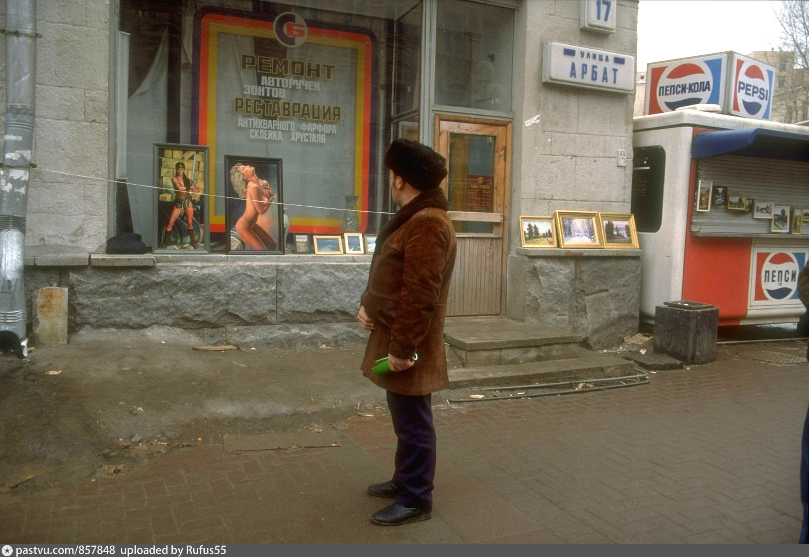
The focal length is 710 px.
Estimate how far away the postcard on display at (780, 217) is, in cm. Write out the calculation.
Edge pixels: (780, 205), (780, 233)
Physical size ≈ 34.2 cm
Apparent size = 233 - 205 = 28 px
Depth = focal length × physical size / apparent size = 710 × 34.2 / 28 = 867.2 cm
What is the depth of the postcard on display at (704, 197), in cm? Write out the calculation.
Edge pixels: (705, 180), (702, 212)
Physical size ≈ 36.6 cm
Apparent size = √((705 - 702)² + (212 - 180)²) = 32 px
Depth = focal length × physical size / apparent size = 710 × 36.6 / 32 = 812.1 cm
